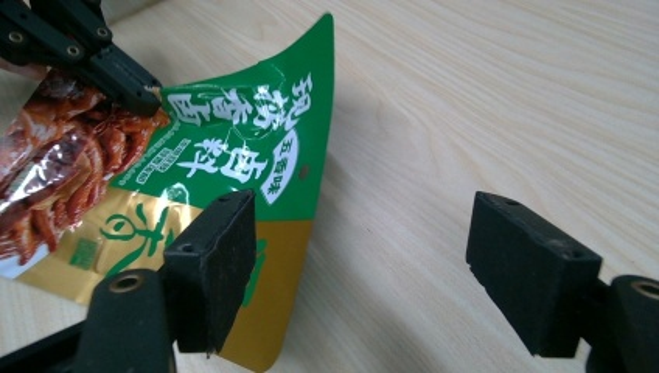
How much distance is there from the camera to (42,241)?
0.590 feet

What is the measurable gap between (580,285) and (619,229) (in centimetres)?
12.5

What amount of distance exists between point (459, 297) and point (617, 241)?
0.257 ft

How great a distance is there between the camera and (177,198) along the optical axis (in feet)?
0.59

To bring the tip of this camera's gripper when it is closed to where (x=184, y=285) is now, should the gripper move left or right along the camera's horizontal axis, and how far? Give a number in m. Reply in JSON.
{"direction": "left", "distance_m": 0.037}

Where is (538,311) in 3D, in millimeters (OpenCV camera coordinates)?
(44, 26, 70)

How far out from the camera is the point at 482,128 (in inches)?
7.77

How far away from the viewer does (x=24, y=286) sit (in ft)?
0.57

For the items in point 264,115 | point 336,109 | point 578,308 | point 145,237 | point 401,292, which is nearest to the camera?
point 578,308

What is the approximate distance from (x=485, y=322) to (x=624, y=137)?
0.13m

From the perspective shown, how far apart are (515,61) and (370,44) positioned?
0.329 feet

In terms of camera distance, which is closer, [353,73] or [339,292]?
[339,292]

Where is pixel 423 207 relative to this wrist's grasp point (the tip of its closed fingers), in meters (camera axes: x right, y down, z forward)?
(0.040, 0.004, 0.061)

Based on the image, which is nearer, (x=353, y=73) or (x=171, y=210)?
(x=171, y=210)

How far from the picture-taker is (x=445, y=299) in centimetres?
14.8

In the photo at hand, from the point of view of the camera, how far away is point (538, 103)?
0.666ft

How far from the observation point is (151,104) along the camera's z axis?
0.21 metres

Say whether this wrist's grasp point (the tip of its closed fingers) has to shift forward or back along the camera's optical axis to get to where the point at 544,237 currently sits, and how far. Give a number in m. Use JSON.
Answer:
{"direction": "back", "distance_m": 0.041}

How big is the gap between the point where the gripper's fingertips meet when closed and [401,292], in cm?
6.1

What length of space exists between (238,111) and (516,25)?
0.21 meters

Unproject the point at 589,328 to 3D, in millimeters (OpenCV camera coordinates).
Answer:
(50, 27, 65)

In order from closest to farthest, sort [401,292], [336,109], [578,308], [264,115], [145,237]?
[578,308]
[401,292]
[145,237]
[264,115]
[336,109]

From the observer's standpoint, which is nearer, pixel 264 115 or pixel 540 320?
pixel 540 320

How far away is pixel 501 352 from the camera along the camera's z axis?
0.13 m

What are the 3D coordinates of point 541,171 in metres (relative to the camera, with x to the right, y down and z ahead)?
(0.112, -0.008, 0.177)

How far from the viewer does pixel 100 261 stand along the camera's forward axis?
0.570 feet

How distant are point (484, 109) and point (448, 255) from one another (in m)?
0.10
